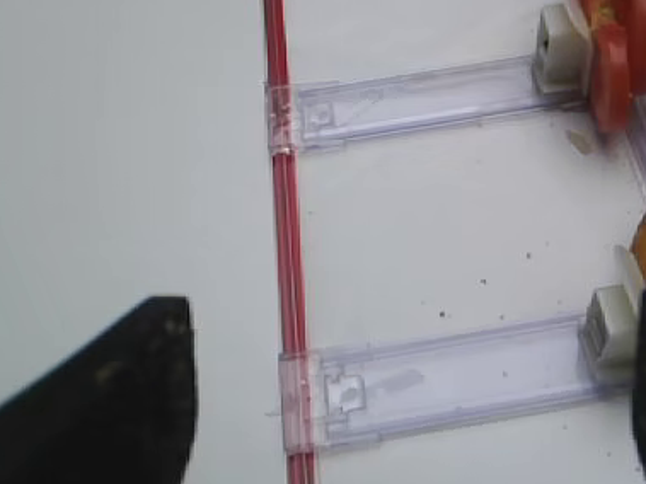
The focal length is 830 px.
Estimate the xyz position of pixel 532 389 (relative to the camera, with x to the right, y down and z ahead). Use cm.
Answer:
(8.2, 5.8, 32.8)

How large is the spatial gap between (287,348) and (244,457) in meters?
0.045

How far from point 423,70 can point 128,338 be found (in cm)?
32.8

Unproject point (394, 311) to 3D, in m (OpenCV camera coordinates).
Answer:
(0.030, 0.029, 0.354)

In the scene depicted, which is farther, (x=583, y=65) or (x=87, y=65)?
(x=87, y=65)

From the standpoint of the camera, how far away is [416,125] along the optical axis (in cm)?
39.5

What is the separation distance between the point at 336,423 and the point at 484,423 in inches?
2.27

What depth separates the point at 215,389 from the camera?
1.152ft

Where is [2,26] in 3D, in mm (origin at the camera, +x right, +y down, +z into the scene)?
(-173, -118, 468)

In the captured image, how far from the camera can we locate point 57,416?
89 mm

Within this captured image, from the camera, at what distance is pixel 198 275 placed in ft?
1.236

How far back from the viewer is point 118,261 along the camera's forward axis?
15.21 inches

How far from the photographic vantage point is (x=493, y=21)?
16.44 inches

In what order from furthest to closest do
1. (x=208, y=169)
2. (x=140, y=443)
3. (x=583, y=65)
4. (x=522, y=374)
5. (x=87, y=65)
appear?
(x=87, y=65)
(x=208, y=169)
(x=583, y=65)
(x=522, y=374)
(x=140, y=443)

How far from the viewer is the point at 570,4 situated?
0.349m

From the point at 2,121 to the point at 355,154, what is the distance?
0.181m

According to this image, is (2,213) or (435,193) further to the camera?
(2,213)

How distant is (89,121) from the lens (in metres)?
0.427

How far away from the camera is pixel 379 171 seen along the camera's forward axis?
386mm

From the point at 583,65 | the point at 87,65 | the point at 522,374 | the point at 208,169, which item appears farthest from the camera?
the point at 87,65

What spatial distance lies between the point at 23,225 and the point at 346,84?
0.165 meters

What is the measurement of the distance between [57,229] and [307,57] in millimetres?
145

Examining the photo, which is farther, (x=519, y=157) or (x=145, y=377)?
(x=519, y=157)
